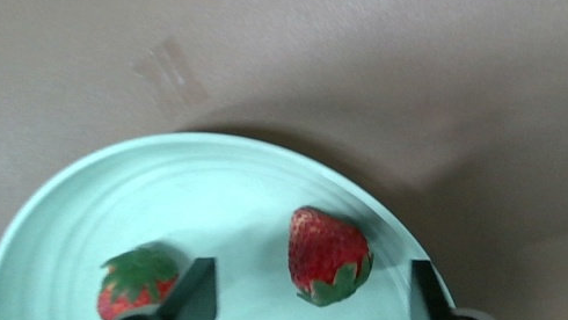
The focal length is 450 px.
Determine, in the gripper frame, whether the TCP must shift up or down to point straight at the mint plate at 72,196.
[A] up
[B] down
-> [A]
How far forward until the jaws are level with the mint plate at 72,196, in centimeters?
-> 1.8cm
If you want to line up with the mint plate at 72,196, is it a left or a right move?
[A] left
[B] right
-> [A]
